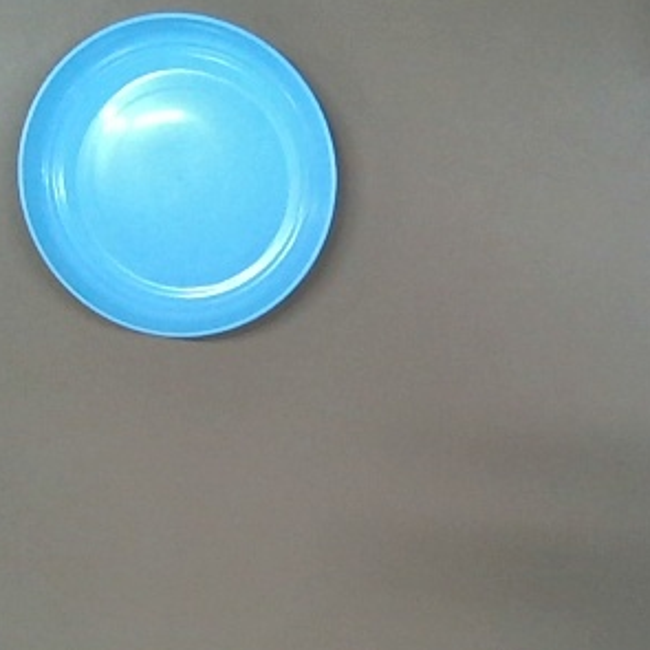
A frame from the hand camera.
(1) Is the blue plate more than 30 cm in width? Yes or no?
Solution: no
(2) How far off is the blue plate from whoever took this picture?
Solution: Looks like 54.9 cm.
